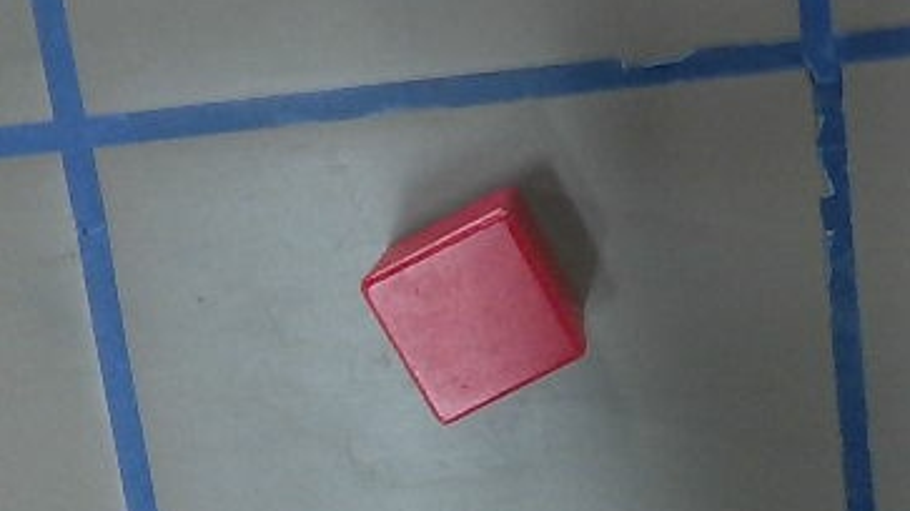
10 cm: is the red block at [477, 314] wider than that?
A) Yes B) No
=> B
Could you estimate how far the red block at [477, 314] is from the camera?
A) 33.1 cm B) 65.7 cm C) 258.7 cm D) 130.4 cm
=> A
